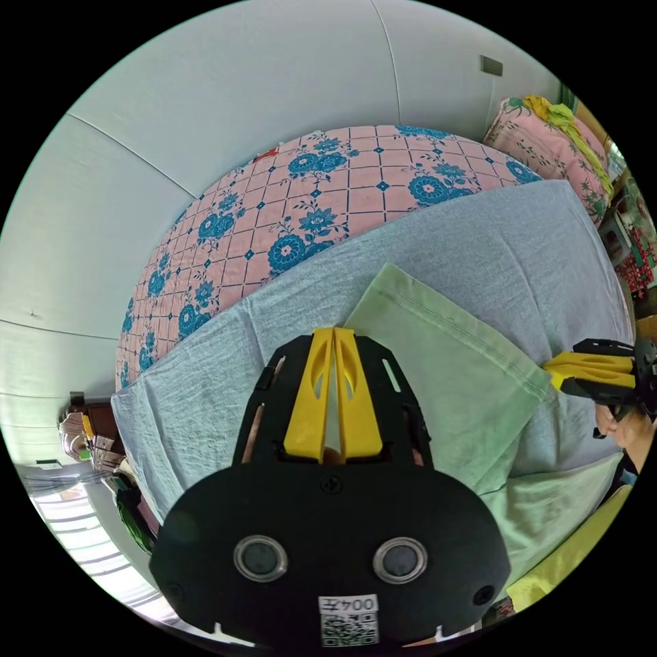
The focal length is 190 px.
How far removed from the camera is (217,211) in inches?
12.79

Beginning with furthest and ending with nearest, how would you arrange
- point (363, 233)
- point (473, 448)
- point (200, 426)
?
1. point (200, 426)
2. point (363, 233)
3. point (473, 448)

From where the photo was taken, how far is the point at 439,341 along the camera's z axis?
0.194 m

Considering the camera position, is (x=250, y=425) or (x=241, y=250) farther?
(x=241, y=250)

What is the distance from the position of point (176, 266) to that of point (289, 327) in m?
0.355

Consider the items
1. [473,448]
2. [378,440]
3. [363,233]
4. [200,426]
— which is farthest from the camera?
[200,426]

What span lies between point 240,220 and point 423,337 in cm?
36.2

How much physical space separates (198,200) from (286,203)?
1.014ft

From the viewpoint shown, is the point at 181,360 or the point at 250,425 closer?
the point at 250,425

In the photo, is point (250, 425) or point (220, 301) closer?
point (250, 425)

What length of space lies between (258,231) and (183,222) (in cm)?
30.4

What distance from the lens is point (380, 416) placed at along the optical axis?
7.2cm

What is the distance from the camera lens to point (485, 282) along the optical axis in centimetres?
18.4

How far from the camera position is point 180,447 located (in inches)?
11.50

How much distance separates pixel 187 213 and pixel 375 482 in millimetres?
624

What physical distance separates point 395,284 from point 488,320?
0.119 m

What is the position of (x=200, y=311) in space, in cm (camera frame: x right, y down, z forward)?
(-24.1, -4.3, 30.4)

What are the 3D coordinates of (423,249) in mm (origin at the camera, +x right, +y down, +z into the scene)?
(112, -105, 209)

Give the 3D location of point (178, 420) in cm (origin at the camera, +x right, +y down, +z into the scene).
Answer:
(-31.3, 17.3, 29.5)

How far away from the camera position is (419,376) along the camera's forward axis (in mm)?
196

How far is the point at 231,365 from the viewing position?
26.4 centimetres

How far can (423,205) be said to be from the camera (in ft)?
0.723

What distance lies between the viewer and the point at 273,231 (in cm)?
27.6
